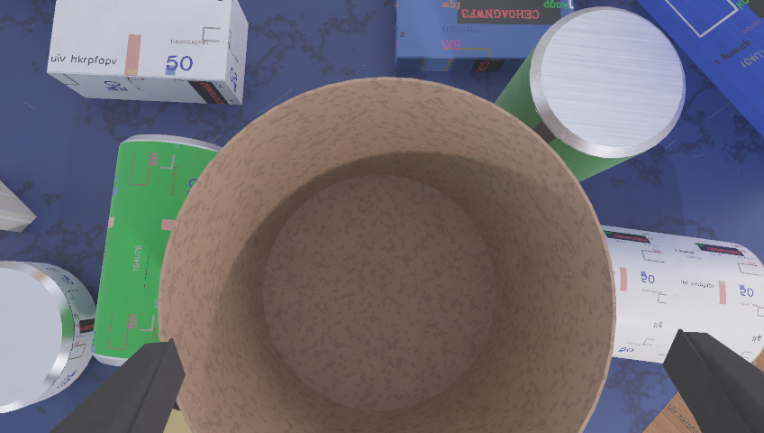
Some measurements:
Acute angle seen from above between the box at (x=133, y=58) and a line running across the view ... 2 deg
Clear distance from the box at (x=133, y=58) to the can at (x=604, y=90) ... 6.4 inches
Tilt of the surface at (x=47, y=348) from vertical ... 90 deg
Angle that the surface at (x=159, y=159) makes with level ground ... 3 deg
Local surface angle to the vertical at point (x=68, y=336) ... 44 deg
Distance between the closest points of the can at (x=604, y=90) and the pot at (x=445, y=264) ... 1.0 inches
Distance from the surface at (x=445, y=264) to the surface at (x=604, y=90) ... 5.6 inches
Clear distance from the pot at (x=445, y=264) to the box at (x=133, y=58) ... 3.0 inches
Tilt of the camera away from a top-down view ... 8 deg
